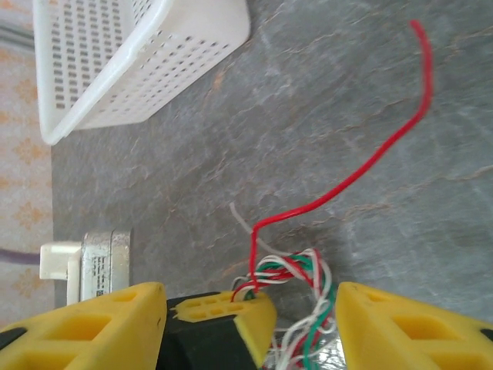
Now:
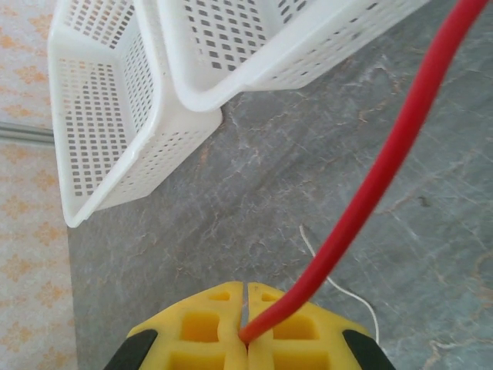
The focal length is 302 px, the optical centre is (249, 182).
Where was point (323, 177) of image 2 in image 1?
[377, 123]
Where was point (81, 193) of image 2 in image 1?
[63, 106]
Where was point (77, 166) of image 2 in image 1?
[61, 73]
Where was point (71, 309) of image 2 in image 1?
[51, 234]
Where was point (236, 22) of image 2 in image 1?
out of view
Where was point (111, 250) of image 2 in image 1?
[96, 179]
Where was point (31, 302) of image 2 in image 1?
[8, 221]
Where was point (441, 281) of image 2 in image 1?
out of view
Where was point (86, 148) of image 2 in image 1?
[74, 52]
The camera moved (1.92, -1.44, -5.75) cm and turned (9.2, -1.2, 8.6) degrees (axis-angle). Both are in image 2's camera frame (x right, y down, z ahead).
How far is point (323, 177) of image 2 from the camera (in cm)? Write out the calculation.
Match in image 1: (377, 123)
Lens distortion: small
Without the rotation = (377, 123) rotated by (-9.2, 1.2, -8.6) degrees = (375, 153)
Parallax in x = 375 - 323 = 52 px
Pixels from centre = 375 - 249 = 126 px
Depth = (focal length * move right - pixels from centre * move ahead) / parallax = (302 * 1.92 - 126 * (-5.75)) / 52 = (579.84 - (-724.5)) / 52 = 1304.34 / 52 = 25.1 cm
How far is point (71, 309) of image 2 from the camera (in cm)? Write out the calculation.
Match in image 1: (51, 234)
Lens distortion: small
Without the rotation = (51, 234) rotated by (-9.2, 1.2, -8.6) degrees = (64, 315)
Parallax in x = 64 - 71 = -7 px, too small to triangulate
Estimated depth ~ 68.8 cm
